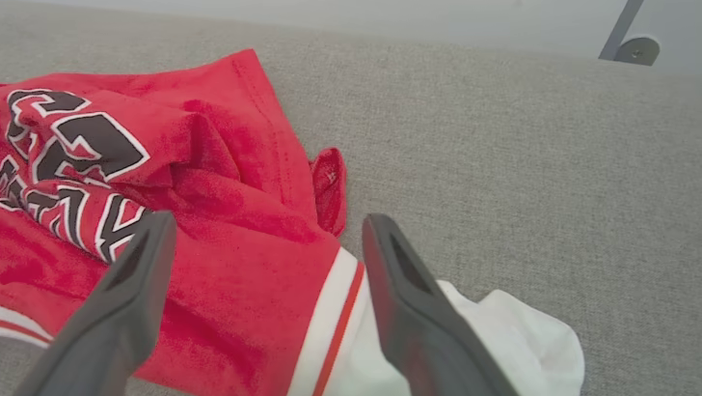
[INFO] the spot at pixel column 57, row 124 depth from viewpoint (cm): 20.8
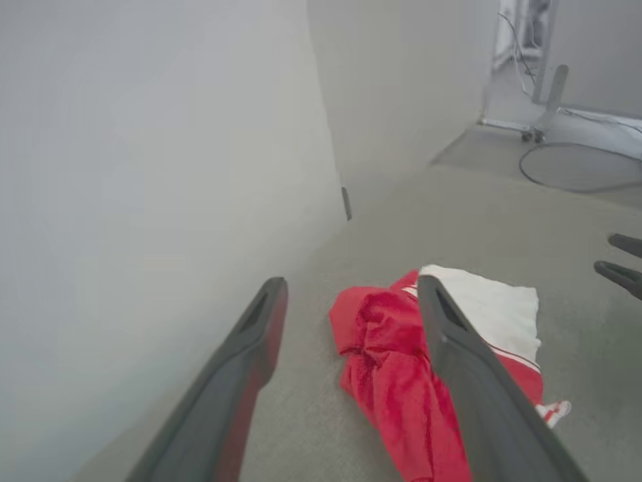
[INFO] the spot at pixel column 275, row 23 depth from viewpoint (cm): 44.7
